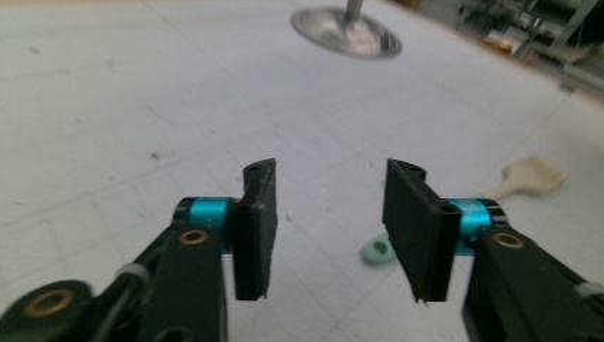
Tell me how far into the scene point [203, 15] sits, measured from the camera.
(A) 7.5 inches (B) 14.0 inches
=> B
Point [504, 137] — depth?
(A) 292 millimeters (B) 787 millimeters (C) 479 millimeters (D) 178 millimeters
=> A
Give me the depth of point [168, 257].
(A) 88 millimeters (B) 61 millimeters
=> B
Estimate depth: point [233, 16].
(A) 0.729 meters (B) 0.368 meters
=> B
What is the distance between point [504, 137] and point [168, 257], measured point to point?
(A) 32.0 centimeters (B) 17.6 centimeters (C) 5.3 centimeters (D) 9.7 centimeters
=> A
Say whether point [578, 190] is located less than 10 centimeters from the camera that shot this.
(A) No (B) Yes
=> A
